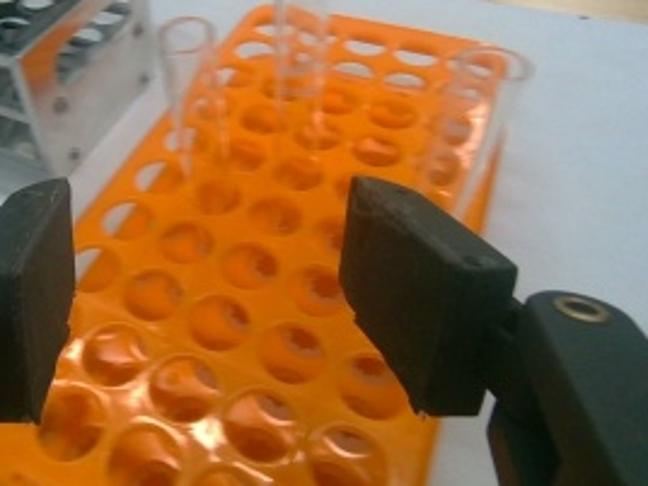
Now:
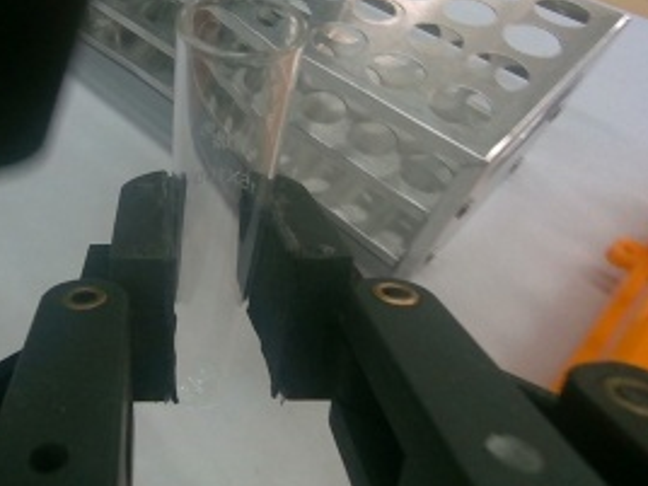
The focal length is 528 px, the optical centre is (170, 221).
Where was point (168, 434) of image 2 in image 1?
out of view
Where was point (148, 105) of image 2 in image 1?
out of view
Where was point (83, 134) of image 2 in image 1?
out of view
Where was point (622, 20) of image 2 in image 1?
out of view
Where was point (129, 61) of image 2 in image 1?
out of view
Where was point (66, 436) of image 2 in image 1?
on the gripper
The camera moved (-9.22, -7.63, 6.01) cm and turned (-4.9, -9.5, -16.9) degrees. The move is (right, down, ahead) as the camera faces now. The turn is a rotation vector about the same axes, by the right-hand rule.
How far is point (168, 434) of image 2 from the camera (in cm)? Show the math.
Same point in image 1: out of view, so can't triangulate
Depth by eye ~ 17.7 cm
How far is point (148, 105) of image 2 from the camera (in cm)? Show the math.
Same point in image 1: out of view, so can't triangulate
Depth by eye ~ 27.2 cm
